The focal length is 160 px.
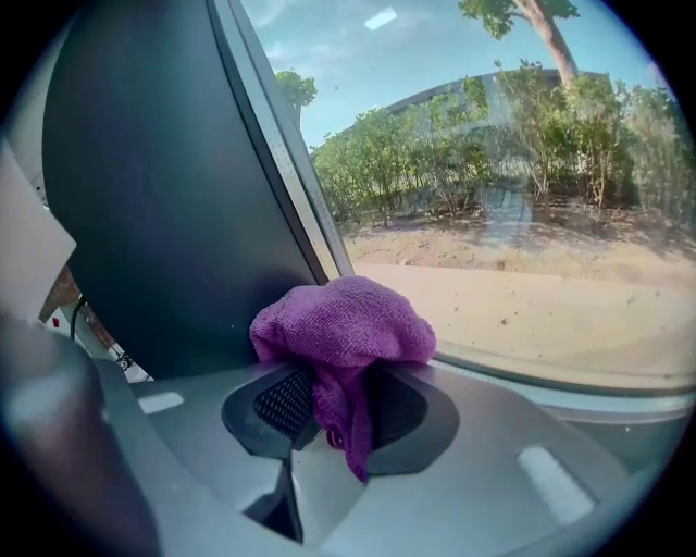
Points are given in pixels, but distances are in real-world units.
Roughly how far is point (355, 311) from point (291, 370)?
0.04 metres

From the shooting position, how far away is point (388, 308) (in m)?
0.09

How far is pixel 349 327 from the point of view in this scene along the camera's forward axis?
0.272ft

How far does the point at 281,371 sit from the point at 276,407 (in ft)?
0.06

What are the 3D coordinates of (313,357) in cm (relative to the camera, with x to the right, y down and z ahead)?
(-1.9, 4.6, 8.5)

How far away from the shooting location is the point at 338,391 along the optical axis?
0.279 ft

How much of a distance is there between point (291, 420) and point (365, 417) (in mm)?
45

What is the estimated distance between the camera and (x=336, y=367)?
84 mm

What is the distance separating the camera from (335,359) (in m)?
0.08

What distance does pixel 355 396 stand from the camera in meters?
0.08

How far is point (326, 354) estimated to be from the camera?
0.270ft

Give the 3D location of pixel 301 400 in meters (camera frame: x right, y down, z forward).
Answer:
(-0.025, 0.070, 0.076)

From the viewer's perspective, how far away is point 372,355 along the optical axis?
0.08m

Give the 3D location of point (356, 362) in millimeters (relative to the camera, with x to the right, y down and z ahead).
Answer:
(5, 48, 82)

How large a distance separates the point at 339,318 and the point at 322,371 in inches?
1.34

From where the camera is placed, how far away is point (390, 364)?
0.08 metres
